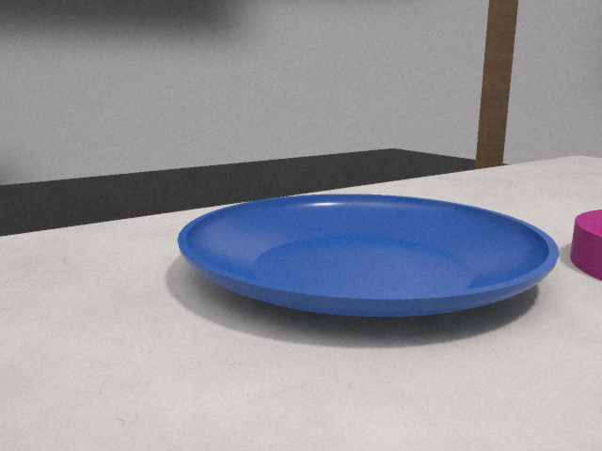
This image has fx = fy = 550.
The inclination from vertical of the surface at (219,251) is 66°.
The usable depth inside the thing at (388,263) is 22mm.
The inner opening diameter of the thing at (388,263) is 198mm.
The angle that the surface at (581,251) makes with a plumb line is 0°.
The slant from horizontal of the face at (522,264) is 29°.
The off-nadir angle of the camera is 75°.
